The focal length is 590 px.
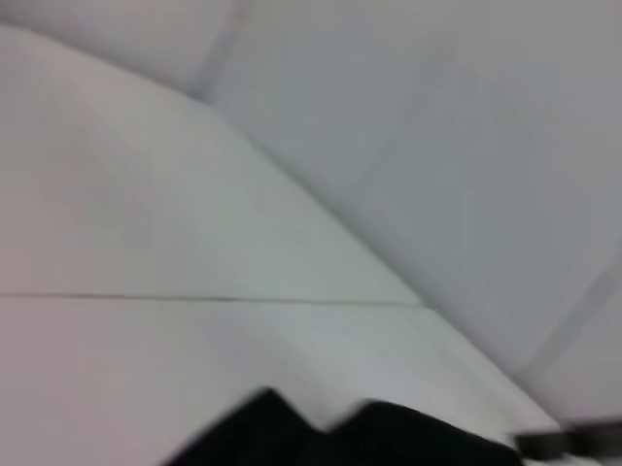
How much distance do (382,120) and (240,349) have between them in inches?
24.08

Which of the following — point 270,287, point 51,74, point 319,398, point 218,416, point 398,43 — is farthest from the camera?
point 398,43

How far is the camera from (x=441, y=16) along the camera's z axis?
0.929 meters

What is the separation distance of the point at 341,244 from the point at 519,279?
0.859 ft

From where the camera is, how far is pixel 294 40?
1.063 metres

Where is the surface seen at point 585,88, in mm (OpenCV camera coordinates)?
(386, -203, 822)

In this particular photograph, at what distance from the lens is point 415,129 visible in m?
0.951

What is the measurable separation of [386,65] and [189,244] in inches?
21.81

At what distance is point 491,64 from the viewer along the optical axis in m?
0.890

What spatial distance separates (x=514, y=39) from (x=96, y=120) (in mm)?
596

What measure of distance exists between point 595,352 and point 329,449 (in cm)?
54.3

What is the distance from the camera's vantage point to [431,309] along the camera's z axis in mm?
924

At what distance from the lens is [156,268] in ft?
1.630

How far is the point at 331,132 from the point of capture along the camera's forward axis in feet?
3.375

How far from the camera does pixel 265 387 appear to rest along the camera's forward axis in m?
0.442

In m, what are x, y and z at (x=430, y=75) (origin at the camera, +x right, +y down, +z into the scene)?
(0.198, -0.255, 0.939)

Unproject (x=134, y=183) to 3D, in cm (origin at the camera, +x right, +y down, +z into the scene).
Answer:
(-17.8, -5.6, 62.1)

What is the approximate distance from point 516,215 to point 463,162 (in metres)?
0.114

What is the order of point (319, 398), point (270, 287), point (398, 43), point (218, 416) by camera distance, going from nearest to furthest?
1. point (218, 416)
2. point (319, 398)
3. point (270, 287)
4. point (398, 43)

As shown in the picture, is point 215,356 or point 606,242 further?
point 606,242

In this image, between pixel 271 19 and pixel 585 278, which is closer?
pixel 585 278

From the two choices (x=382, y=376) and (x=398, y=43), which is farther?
(x=398, y=43)

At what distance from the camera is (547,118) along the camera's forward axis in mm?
848
